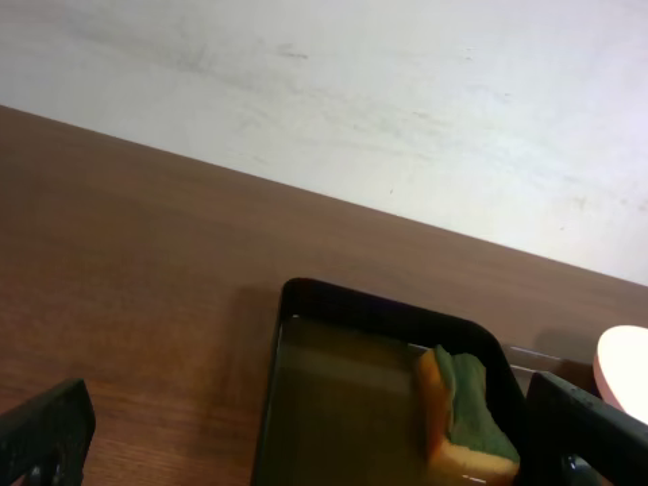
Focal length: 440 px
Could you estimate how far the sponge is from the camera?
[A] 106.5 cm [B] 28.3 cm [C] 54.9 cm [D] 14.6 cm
B
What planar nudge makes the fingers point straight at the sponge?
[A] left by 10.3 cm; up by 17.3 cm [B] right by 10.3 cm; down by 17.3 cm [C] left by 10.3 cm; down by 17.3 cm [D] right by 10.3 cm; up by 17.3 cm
B
